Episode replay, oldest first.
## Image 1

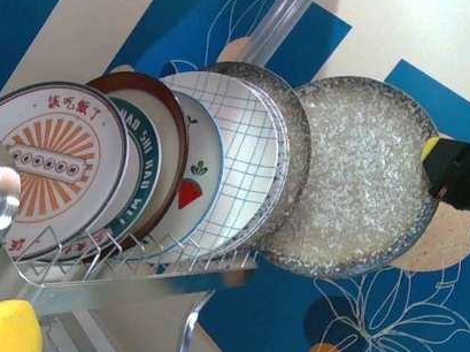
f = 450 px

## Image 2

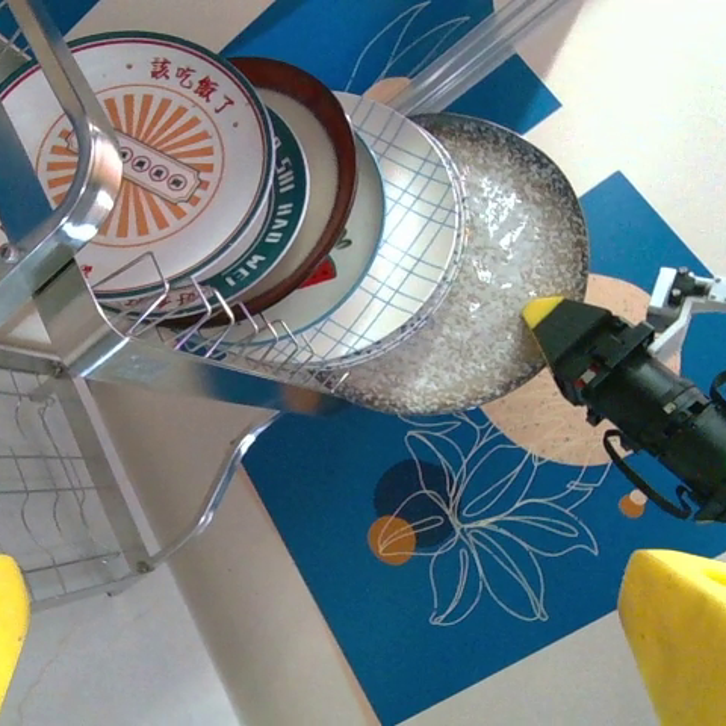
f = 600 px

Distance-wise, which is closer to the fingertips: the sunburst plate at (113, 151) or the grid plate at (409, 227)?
sunburst plate
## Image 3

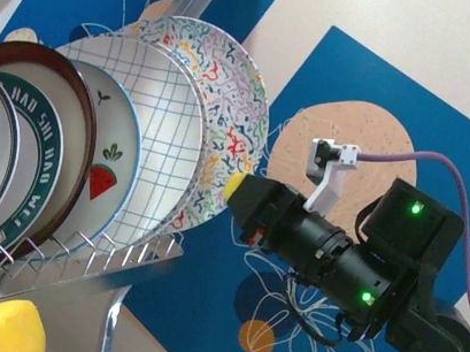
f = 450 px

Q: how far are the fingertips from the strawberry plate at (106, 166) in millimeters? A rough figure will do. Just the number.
375
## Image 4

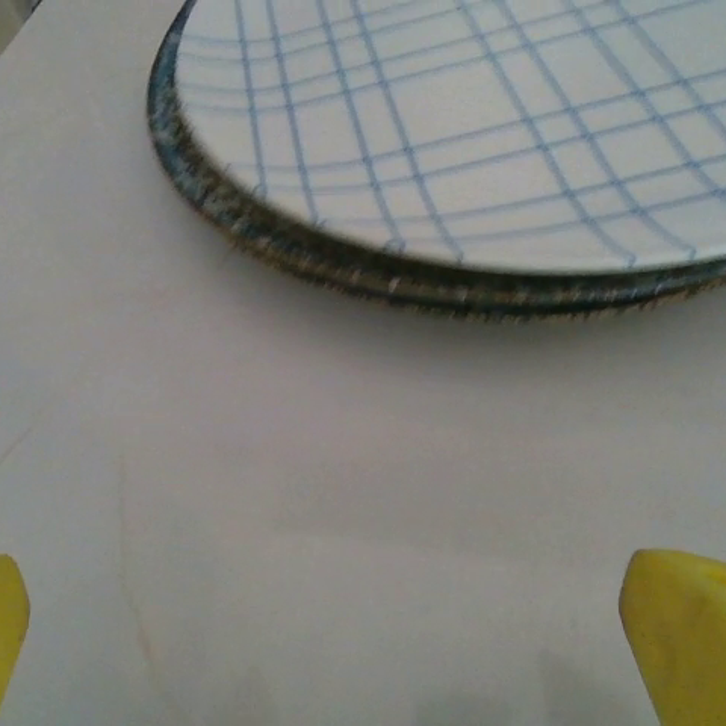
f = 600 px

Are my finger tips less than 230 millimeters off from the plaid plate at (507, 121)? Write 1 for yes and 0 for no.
1
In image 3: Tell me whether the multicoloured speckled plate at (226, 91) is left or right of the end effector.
left
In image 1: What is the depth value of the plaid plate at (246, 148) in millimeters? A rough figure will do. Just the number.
538
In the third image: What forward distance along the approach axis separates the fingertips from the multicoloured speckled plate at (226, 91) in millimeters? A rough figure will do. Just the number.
417
